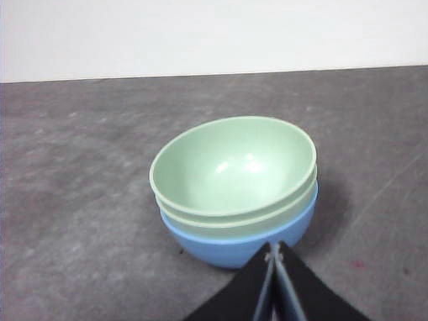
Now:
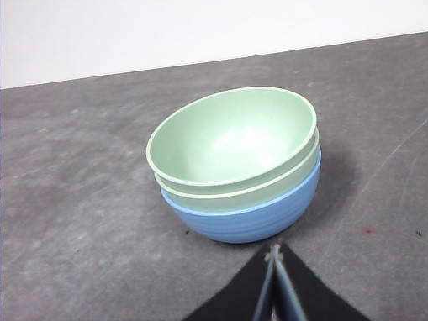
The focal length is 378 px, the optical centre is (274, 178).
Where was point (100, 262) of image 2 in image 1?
[93, 276]
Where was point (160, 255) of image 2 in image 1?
[153, 273]
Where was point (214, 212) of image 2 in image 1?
[212, 239]
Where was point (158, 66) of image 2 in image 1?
[159, 75]
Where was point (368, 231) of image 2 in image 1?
[358, 265]
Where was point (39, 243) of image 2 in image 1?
[33, 251]
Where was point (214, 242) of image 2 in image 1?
[208, 265]
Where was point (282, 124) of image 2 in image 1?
[282, 154]
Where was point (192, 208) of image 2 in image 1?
[190, 234]
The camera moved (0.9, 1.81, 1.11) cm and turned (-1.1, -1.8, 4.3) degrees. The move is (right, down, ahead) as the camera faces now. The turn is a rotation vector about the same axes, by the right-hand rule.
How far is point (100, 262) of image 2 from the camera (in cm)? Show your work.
In image 1: (93, 276)
Lens distortion: small
Without the rotation = (93, 276) rotated by (1.1, 1.8, -4.3) degrees = (116, 280)
Parallax in y = 280 - 262 = 18 px
Pixels from centre = 280 - 178 = 102 px
Depth = (focal length * move down - pixels from centre * move ahead) / parallax = (378 * 1.81 - 102 * 1.11) / 18 = (684.18 - 113.22) / 18 = 570.96 / 18 = 31.7 cm
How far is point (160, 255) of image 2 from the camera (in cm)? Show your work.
In image 1: (153, 273)
Lens distortion: small
Without the rotation = (153, 273) rotated by (1.1, 1.8, -4.3) degrees = (174, 273)
Parallax in y = 273 - 255 = 18 px
Pixels from centre = 273 - 178 = 95 px
Depth = (focal length * move down - pixels from centre * move ahead) / parallax = (378 * 1.81 - 95 * 1.11) / 18 = (684.18 - 105.45) / 18 = 578.73 / 18 = 32.2 cm
